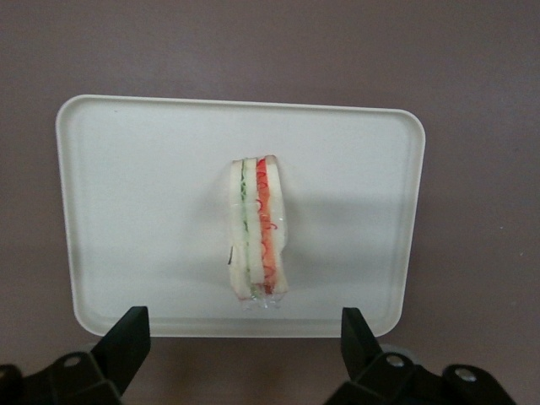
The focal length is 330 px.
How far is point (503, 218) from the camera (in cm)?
37.9
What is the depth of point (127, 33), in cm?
31.7
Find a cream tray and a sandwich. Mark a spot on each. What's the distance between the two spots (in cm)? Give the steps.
Cream tray: pixel (126, 212), depth ≈ 35.2 cm
Sandwich: pixel (257, 234), depth ≈ 31.2 cm
Offset across the image ≈ 14.4 cm
Depth offset = 35.2 - 31.2 = 4.0 cm
Distance = sqrt(offset across the image^2 + depth offset^2) = sqrt(14.4^2 + 4.0^2) = 14.9 cm
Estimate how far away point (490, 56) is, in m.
0.340
